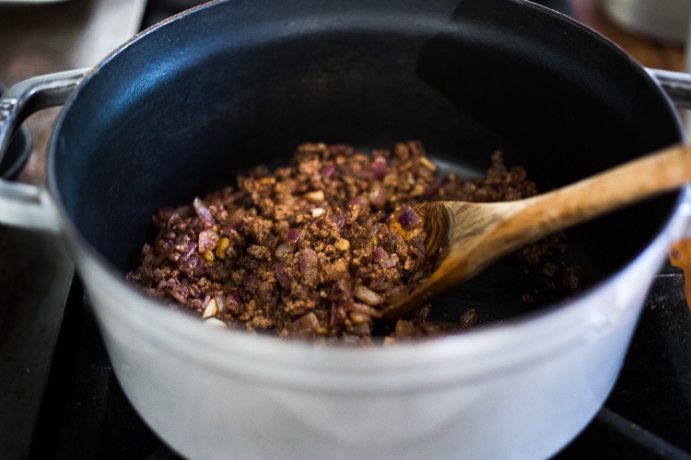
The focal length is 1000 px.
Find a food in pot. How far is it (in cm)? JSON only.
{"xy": [320, 245], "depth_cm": 41.6}
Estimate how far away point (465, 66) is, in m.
0.444
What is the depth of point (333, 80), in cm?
46.3
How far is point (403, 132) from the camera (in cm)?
48.4
